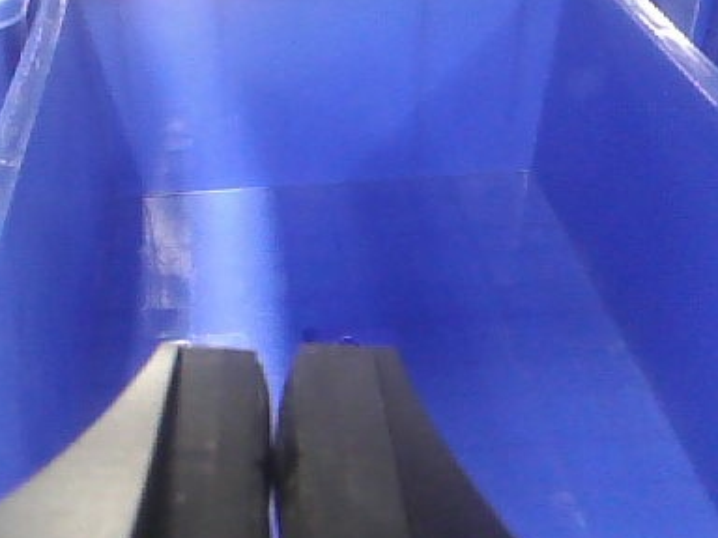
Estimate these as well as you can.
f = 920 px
Does point (593, 331) sit beyond the 100 cm mark from the camera?
a) No
b) Yes
a

What is the distance between the camera and point (114, 118)?
a) 12.9 cm
b) 136.9 cm
c) 62.3 cm
d) 28.3 cm
c

How far are point (382, 215) and point (593, 331) from each other?
a) 26.4 cm
b) 6.4 cm
c) 16.5 cm
d) 10.3 cm
c

